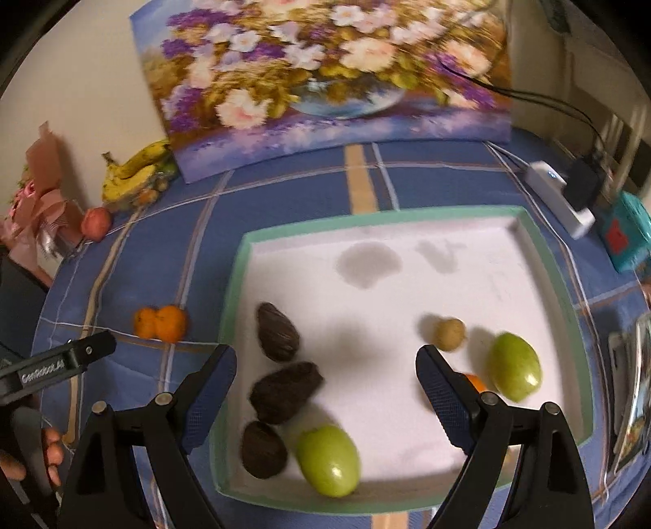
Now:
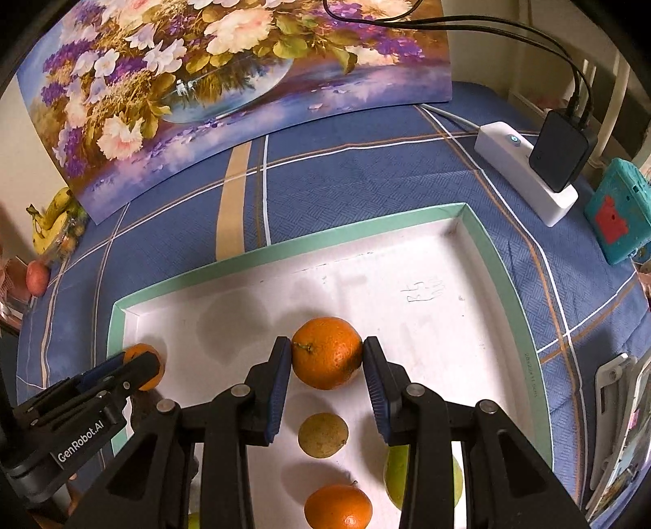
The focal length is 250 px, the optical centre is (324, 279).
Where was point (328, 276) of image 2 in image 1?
[441, 240]
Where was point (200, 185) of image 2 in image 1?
[321, 167]
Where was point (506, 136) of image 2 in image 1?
[547, 172]
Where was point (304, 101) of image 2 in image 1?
[407, 123]
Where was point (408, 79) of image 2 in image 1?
[481, 121]
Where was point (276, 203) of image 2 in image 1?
[398, 190]
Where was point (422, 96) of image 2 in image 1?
[490, 136]
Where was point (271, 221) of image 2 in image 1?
[399, 199]
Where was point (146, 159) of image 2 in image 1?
[263, 135]
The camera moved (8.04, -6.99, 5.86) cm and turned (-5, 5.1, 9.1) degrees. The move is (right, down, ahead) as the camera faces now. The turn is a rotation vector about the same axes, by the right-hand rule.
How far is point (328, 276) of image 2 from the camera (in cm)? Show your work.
Same point in image 1: (441, 240)
Lens distortion: too large to triangulate
Depth ~ 16.4 cm
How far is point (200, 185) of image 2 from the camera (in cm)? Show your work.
Same point in image 1: (321, 167)
Lens distortion: too large to triangulate
Depth ~ 24.0 cm
